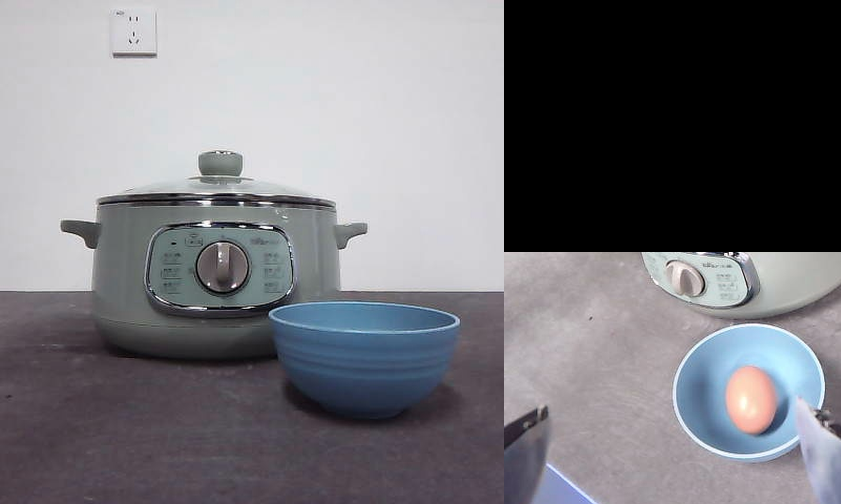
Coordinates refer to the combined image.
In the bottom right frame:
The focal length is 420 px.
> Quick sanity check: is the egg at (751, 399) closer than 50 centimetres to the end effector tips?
Yes.
